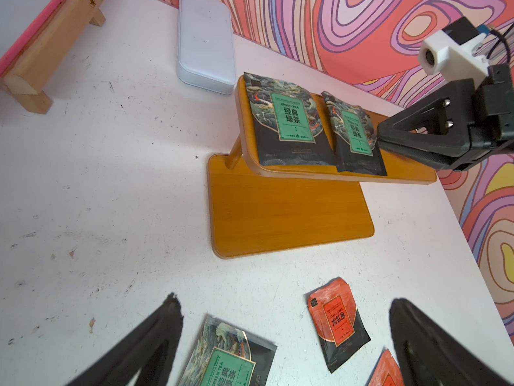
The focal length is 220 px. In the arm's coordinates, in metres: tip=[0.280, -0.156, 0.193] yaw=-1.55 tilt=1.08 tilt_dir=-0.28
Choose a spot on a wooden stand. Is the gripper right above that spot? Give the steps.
Wooden stand: at (27, 68)
Spot straight below the gripper: (202, 320)
Offset right in the picture ~ -0.195 m
Offset up in the picture ~ 0.178 m
Picture right, in the arm's axes = (cos(yaw), sin(yaw)) = (cos(-1.55), sin(-1.55)) = (0.021, -1.000)
Picture up, in the arm's axes = (-sin(yaw), cos(yaw)) = (1.000, 0.021)
Move = offset right * picture right + offset up * picture up = -0.195 * (0.021, -1.000) + 0.178 * (1.000, 0.021) = (0.174, 0.199) m
Target = tip + move = (0.280, -0.156) + (0.174, 0.199) = (0.454, 0.043) m
Length of the move = sqrt(0.174**2 + 0.199**2) = 0.264 m
Lined up (within 0.02 m)? 0.264 >= 0.02, so no
